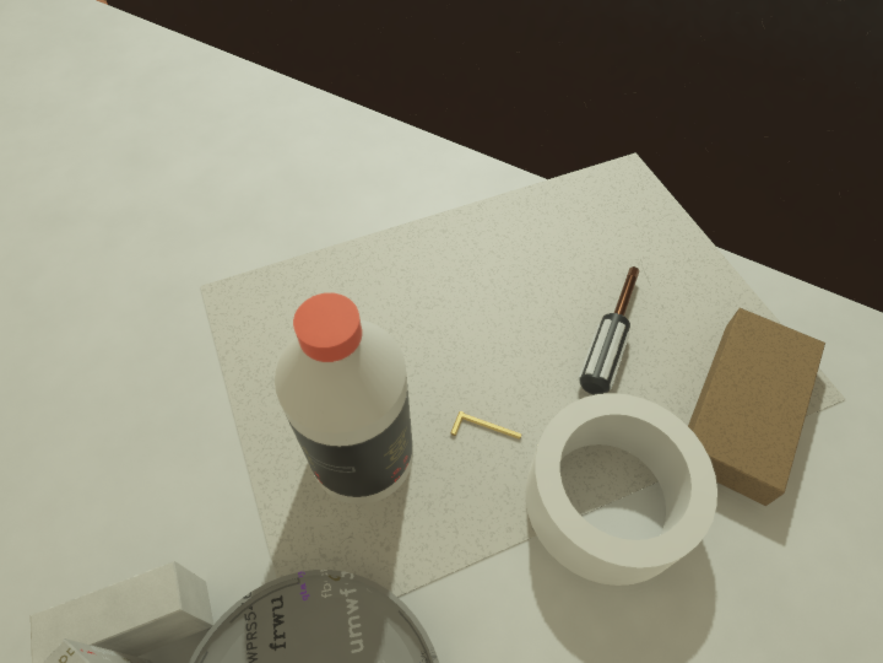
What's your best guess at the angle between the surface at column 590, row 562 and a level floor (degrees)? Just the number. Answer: 90
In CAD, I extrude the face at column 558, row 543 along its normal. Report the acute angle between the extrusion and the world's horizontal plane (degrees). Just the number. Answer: 0
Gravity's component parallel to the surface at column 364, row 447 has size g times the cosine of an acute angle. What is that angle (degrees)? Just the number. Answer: 0
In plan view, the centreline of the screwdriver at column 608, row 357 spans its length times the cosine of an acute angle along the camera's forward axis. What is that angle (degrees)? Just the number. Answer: 23
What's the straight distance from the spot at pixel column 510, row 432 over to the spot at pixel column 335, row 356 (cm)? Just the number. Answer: 18.1
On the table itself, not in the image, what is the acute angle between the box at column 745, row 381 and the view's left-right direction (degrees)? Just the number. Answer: 60
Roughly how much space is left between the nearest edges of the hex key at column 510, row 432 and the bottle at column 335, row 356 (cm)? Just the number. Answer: 2.7
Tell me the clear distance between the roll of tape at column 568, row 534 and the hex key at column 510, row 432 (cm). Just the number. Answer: 1.5
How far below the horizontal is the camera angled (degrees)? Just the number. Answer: 57
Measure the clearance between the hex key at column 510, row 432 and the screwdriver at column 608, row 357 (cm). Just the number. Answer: 5.5
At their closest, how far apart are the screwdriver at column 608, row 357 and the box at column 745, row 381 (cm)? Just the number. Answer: 5.7
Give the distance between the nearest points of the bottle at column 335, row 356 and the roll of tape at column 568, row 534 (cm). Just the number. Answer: 7.6
